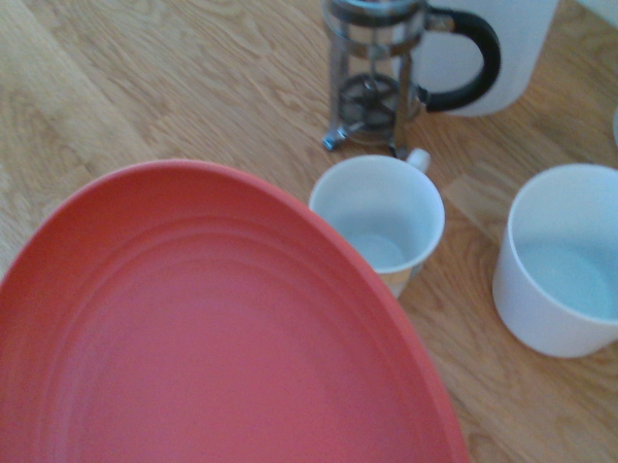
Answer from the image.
Quick sanity check: the spot at 472,453 more than 500 mm out from the camera? no
What's the range from the camera to the spot at 609,309? approximately 421 mm
The spot at 302,95 — depth? approximately 511 mm
200 mm: is the spot at 499,130 farther than that from the camera? yes
How far off is the spot at 489,200 from the spot at 302,95? approximately 171 mm
If I'm looking through this camera, how far away is the spot at 307,2? approximately 559 mm
